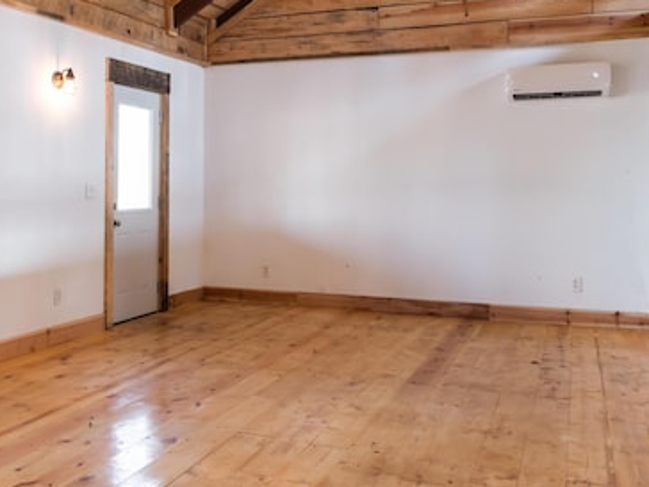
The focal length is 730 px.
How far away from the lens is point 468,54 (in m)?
6.83

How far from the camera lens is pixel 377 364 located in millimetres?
5100

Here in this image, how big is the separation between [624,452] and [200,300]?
4.82m

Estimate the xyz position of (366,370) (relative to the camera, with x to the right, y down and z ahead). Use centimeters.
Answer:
(27, 84, 494)

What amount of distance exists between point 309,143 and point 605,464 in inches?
182

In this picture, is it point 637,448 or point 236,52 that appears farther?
point 236,52

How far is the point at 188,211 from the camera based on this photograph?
24.2 ft

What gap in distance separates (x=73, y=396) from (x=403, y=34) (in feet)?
15.1

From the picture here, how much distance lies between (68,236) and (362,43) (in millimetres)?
3420

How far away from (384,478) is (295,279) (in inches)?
174

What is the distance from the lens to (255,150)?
7493 mm

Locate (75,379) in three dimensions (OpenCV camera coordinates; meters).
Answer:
(-1.55, 0.85, 4.45)

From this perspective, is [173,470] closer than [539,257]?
Yes

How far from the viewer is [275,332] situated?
20.0ft

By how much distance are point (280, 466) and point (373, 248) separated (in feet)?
13.6

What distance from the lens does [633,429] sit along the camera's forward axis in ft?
12.8

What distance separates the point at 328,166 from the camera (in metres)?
7.28

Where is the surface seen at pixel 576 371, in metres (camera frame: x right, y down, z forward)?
(1.65, 0.84, 5.06)

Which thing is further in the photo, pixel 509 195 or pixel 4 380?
pixel 509 195

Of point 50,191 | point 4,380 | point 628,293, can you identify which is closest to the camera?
point 4,380

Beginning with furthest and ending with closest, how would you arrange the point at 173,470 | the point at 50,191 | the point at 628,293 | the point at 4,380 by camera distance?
the point at 628,293
the point at 50,191
the point at 4,380
the point at 173,470

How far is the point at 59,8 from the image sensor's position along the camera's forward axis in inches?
201

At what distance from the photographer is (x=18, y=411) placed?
3.79m
